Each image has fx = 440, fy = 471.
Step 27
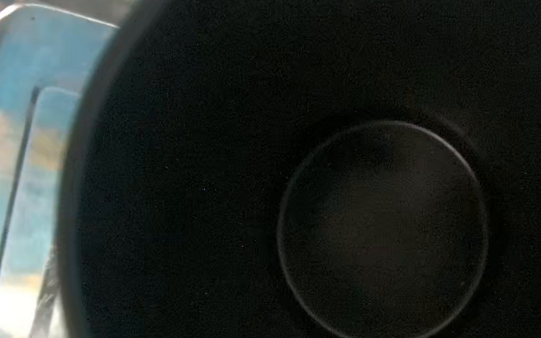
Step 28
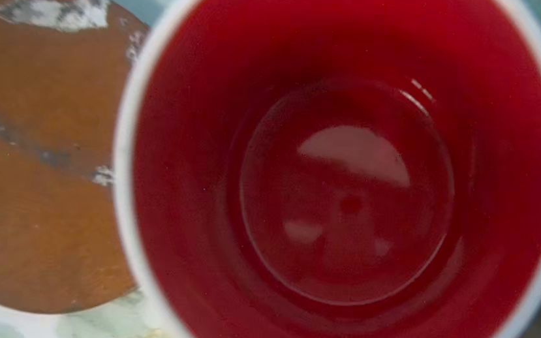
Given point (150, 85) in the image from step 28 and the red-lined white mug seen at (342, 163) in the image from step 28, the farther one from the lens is the red-lined white mug seen at (342, 163) in the image from step 28.
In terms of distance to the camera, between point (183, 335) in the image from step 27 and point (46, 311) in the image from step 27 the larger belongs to point (46, 311) in the image from step 27.
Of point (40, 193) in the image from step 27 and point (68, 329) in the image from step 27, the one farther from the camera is point (40, 193) in the image from step 27.
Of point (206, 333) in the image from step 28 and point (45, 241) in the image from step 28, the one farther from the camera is point (45, 241) in the image from step 28.
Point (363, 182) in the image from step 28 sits 14.9 cm from the camera.
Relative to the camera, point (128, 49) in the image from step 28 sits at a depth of 17.1 cm.
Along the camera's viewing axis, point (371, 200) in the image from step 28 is 14.8 cm out.
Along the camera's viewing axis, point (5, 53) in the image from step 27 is 19.1 cm out.
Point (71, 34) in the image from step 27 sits 18.3 cm from the camera.
